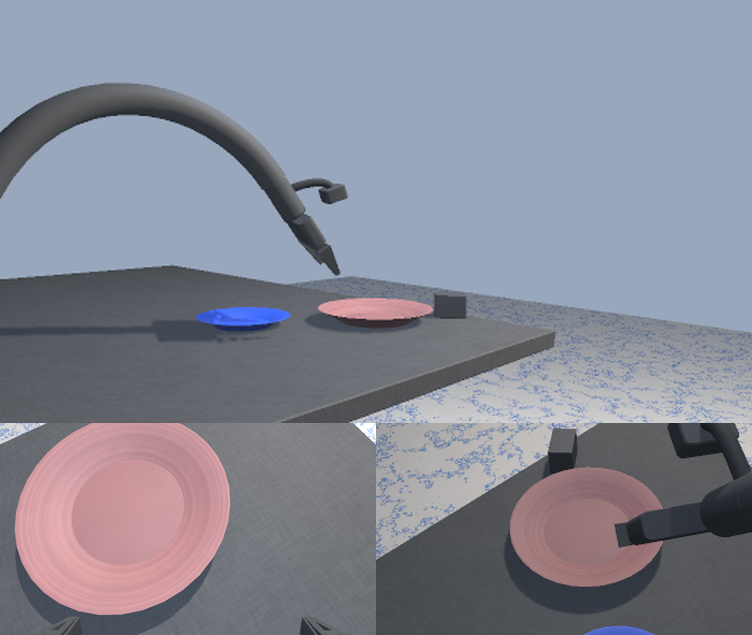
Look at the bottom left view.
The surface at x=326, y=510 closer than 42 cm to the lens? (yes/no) Yes.
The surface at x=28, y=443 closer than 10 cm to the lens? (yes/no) No.
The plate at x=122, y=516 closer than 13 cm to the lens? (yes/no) No.
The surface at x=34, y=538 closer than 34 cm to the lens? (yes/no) Yes.
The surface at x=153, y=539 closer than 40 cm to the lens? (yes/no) Yes.
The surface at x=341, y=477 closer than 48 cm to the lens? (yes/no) Yes.
